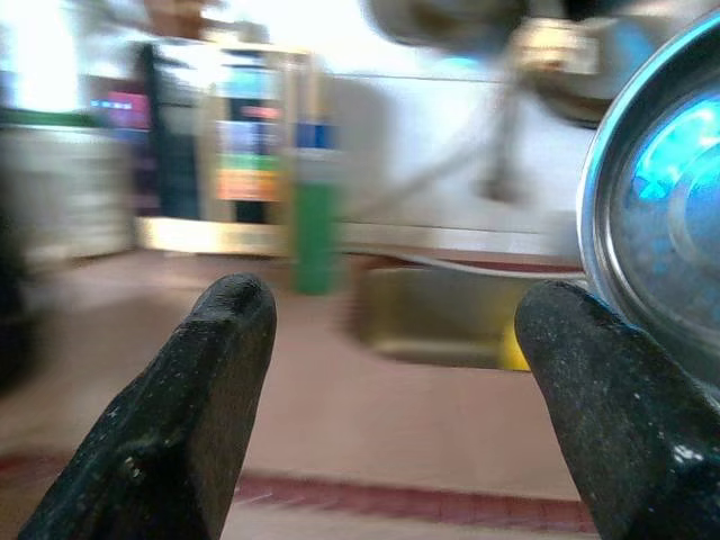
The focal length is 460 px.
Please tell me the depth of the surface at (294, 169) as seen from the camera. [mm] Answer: 506 mm
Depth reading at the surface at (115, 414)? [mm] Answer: 61 mm
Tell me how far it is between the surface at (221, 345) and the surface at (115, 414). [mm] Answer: 17 mm
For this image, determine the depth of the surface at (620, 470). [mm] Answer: 65 mm
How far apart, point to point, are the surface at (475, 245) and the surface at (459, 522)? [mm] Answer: 574 mm
